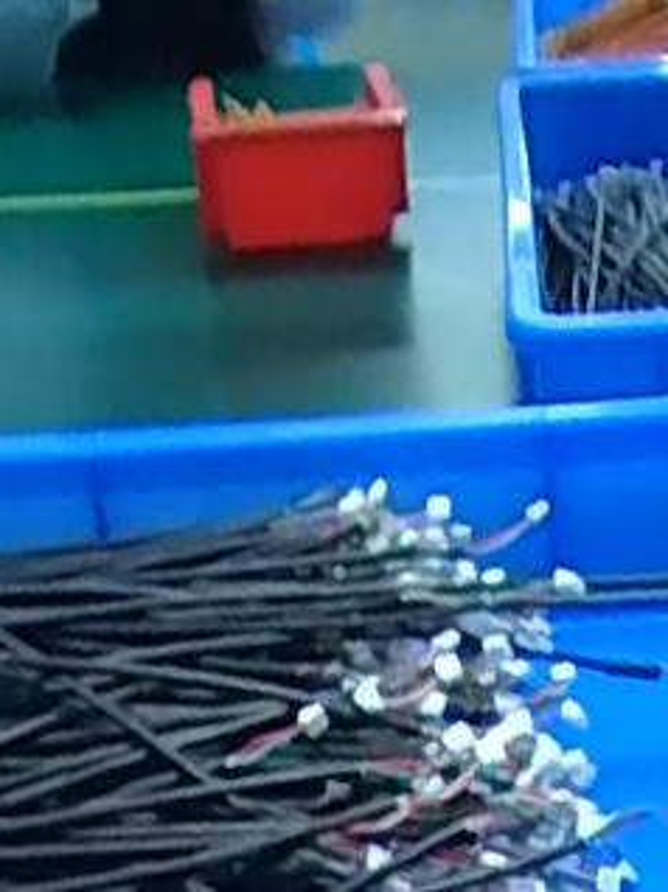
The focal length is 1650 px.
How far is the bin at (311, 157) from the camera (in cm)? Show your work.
Edges: (193, 157), (406, 157)
Actual size: about 14.3 cm
Apparent size = 406 - 193 = 213 px
Distance from the camera = focal length * actual size / apparent size = 1650 * 14.3 / 213 = 110.8 cm
